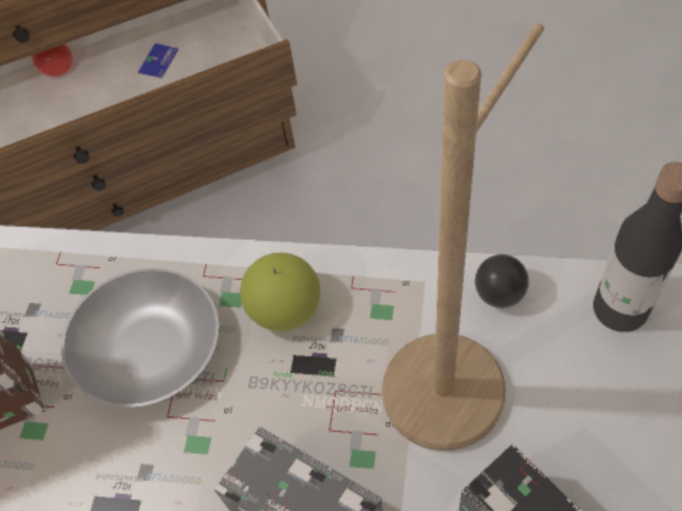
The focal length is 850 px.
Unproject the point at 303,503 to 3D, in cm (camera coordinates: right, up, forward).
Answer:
(-3.1, -20.8, 71.5)

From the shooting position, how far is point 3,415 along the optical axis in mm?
842

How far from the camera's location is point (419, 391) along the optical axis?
32.60 inches

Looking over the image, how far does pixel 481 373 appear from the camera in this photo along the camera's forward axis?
83.2 centimetres

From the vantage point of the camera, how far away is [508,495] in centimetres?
70.5

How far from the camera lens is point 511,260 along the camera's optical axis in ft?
2.794

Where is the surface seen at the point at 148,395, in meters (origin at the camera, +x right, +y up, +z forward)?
(-0.186, -0.137, 0.852)

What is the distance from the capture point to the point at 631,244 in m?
0.743

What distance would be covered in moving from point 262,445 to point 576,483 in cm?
29.7

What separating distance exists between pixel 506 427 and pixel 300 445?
20.1 cm

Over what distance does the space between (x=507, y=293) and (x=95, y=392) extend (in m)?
0.413

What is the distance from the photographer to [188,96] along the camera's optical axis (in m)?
1.634

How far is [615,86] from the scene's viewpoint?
2232 millimetres

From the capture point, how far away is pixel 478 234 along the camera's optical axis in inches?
79.57

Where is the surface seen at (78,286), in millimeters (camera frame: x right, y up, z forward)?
(-277, -33, 940)
